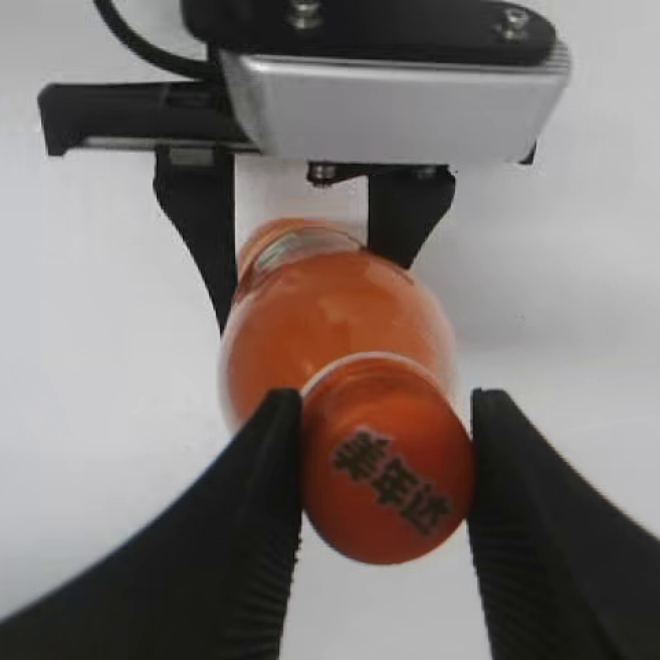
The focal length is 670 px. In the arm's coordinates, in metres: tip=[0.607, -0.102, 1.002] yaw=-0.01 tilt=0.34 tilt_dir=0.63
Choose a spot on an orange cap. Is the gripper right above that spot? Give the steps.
Orange cap: at (389, 476)
Going straight down, the gripper lands at: (388, 446)
Error right in the picture: about -0.005 m
Error up in the picture: about 0.003 m
Picture right, in the arm's axes = (cos(yaw), sin(yaw)) = (cos(-0.01), sin(-0.01)) = (1.000, -0.010)
Picture up, in the arm's axes = (-sin(yaw), cos(yaw)) = (0.010, 1.000)
Move = error right * picture right + error up * picture up = -0.005 * (1.000, -0.010) + 0.003 * (0.010, 1.000) = (-0.005, 0.003) m
Target = tip + move = (0.607, -0.102) + (-0.005, 0.003) = (0.602, -0.099) m
Length of the move = sqrt((-0.005)^2 + 0.003^2) = 0.006 m
Lined up (within 0.02 m)? 0.006 < 0.02, so yes
